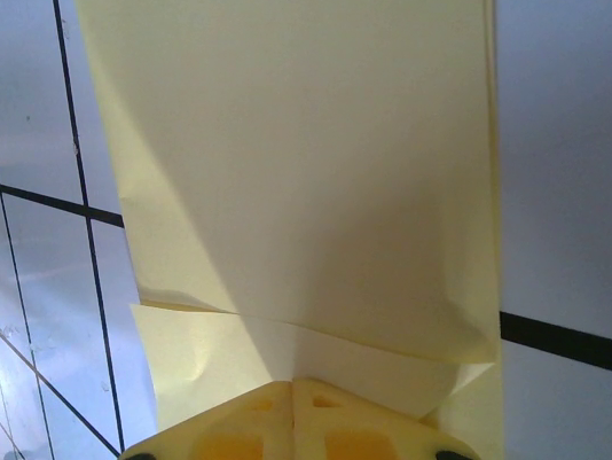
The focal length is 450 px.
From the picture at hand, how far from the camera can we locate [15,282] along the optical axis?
0.227 meters

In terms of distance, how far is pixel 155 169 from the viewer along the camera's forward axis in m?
0.110

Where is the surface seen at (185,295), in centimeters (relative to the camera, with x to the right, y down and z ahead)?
(-3.1, 1.7, 11.3)

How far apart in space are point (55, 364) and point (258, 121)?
18.7 centimetres

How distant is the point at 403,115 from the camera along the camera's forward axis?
0.066 meters

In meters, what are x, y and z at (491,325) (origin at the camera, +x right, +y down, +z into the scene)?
(0.026, 0.013, 0.064)

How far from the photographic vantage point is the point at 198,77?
94 mm

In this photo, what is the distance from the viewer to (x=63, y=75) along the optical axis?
0.455 feet

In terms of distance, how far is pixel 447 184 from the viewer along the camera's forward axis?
6.4 cm

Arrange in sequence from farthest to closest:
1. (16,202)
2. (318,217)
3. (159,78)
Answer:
(16,202), (159,78), (318,217)

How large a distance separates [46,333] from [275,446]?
188 millimetres

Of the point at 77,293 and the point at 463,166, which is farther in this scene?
the point at 77,293

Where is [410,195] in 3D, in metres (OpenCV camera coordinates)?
(0.015, -0.005, 0.068)

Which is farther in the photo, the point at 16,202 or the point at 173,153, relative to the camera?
the point at 16,202

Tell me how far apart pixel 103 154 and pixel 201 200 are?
4.9cm

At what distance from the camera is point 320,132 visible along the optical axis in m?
0.076

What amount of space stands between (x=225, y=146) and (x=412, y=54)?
0.141ft

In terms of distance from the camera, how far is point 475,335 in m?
0.066

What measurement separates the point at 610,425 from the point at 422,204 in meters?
0.036

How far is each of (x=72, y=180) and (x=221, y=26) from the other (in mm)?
92

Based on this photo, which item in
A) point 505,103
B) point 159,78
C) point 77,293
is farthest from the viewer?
point 77,293

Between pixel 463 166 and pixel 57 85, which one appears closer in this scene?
pixel 463 166

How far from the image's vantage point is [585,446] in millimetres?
59
